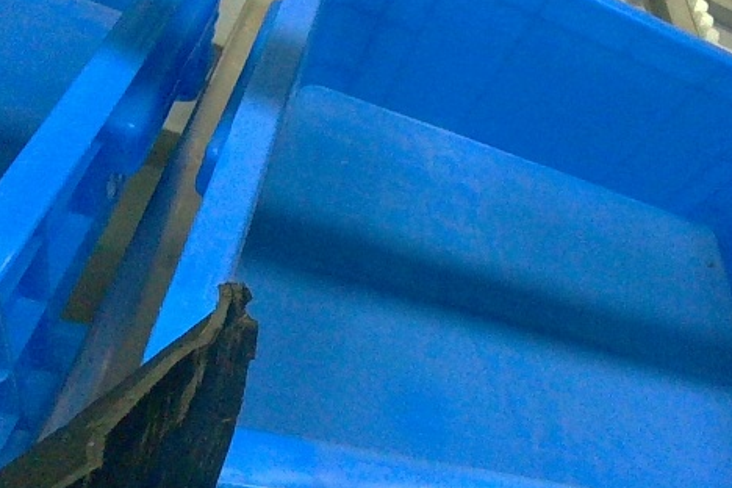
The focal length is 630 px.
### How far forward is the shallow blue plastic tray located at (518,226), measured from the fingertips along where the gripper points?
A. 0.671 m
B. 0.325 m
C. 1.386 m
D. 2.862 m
B

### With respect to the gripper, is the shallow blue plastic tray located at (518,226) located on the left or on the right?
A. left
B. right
B

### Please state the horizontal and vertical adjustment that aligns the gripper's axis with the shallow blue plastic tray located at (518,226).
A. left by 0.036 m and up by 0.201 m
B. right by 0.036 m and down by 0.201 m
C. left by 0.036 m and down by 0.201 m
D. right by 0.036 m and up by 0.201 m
B

